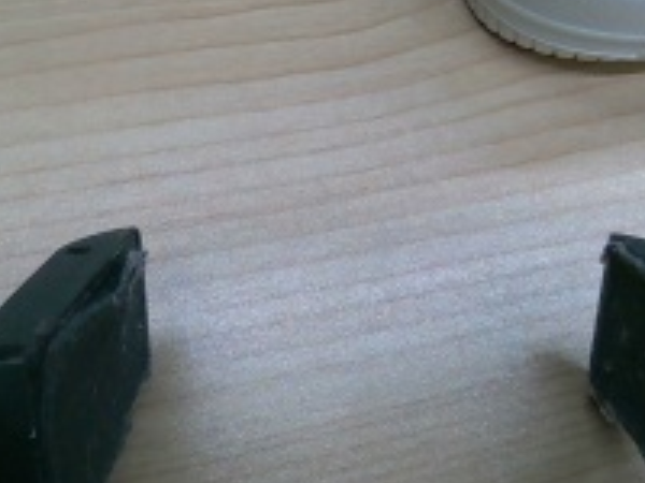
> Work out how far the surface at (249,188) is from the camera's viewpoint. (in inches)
4.8 in.
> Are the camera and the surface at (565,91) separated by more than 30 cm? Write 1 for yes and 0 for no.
0
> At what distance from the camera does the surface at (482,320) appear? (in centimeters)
11.1 cm.
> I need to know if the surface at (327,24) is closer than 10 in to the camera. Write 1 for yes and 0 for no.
1
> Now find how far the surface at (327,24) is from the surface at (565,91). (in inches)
1.9 in.
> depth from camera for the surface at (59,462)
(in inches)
2.6 in.
